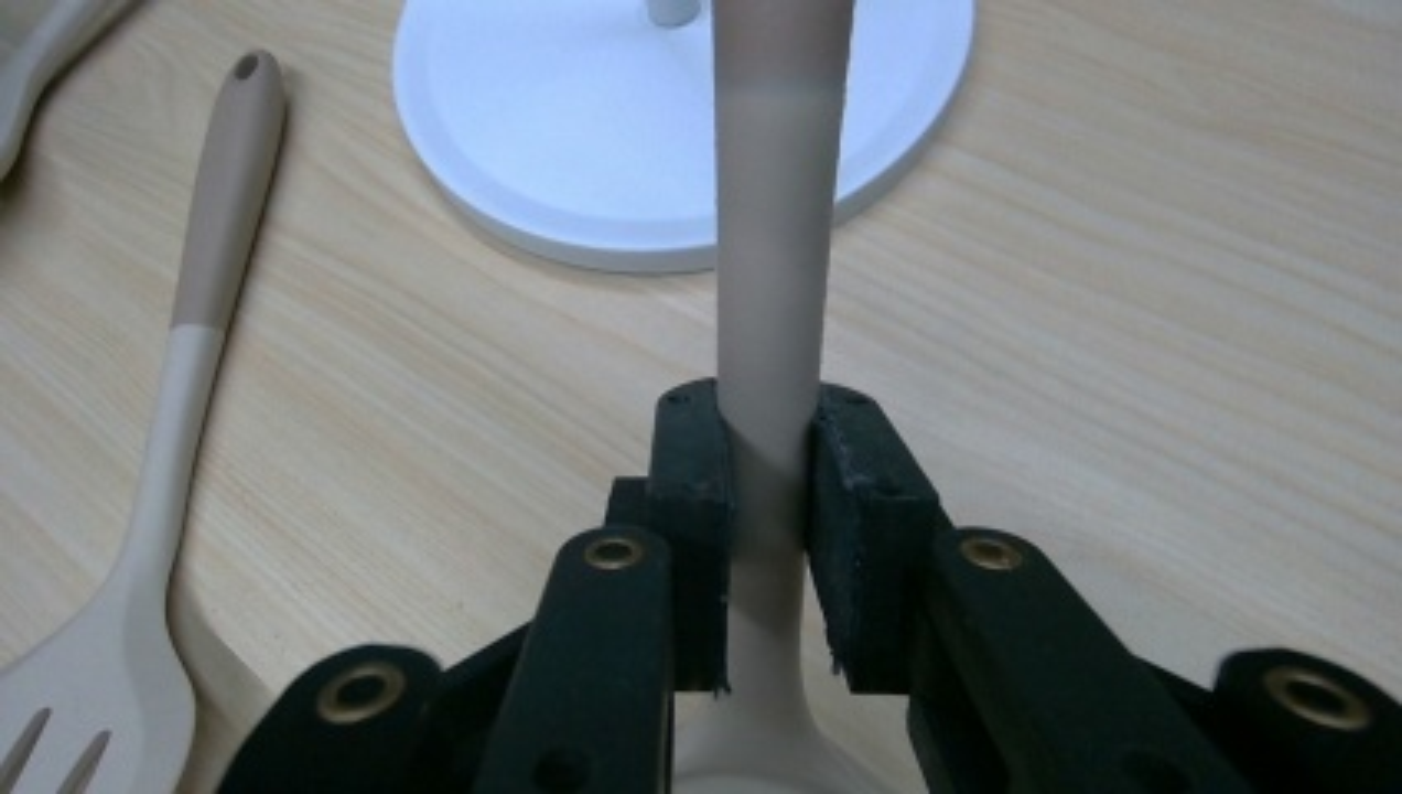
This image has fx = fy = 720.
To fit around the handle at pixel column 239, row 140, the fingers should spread 2 cm.
